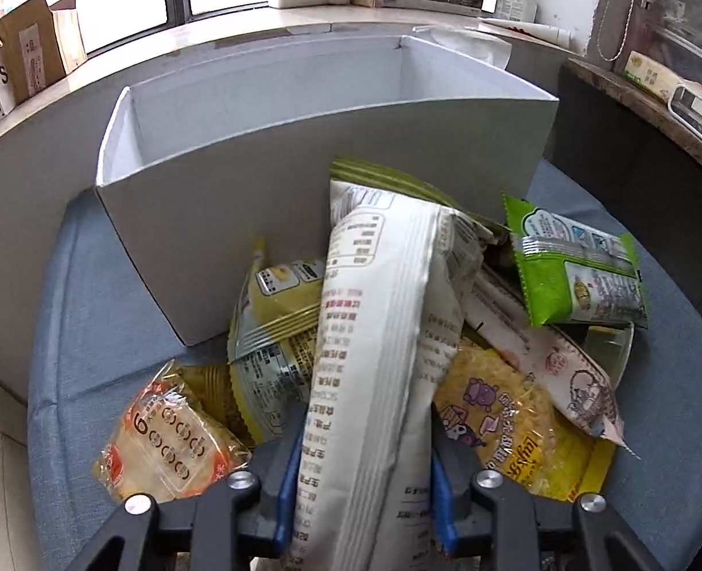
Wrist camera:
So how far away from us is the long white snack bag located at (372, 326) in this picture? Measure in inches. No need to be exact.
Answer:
The long white snack bag located at (372, 326) sits about 4 in away.
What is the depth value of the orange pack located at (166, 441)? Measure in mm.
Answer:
I'd say 128 mm.
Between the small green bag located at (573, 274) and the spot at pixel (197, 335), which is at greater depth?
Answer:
The spot at pixel (197, 335) is farther.
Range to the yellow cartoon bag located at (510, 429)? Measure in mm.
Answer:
I'd say 124 mm.
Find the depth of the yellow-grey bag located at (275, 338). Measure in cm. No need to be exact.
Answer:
Roughly 13 cm.
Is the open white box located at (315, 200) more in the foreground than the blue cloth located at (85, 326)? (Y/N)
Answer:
Y.
